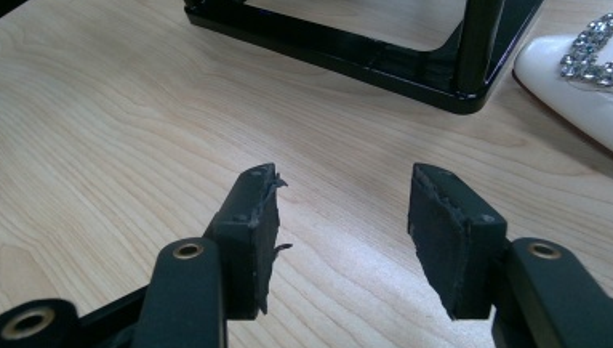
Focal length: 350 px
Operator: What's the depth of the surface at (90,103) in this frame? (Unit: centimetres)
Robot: 29.0
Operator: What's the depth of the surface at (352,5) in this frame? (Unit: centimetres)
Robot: 28.2
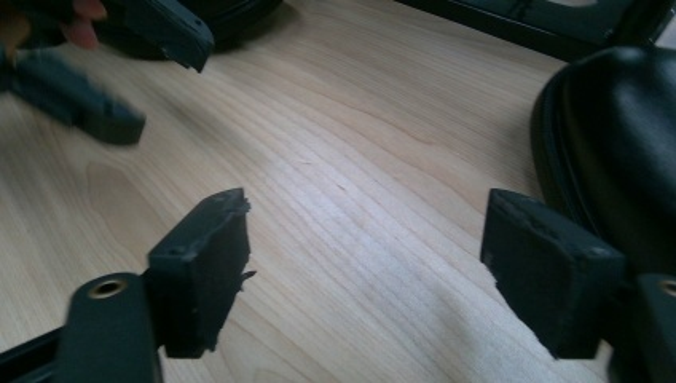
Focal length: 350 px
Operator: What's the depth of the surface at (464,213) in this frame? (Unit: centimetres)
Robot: 15.5
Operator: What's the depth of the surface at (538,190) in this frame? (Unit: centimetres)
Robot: 15.6
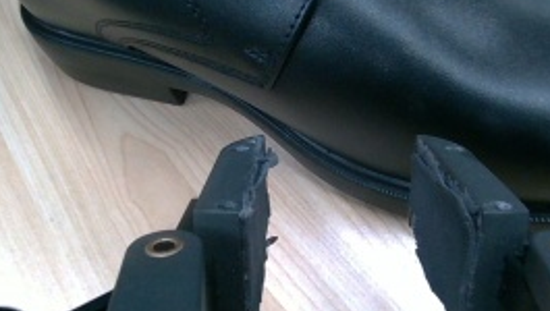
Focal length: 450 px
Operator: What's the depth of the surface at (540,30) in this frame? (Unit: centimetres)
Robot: 11.5
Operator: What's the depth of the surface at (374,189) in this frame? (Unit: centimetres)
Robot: 15.4
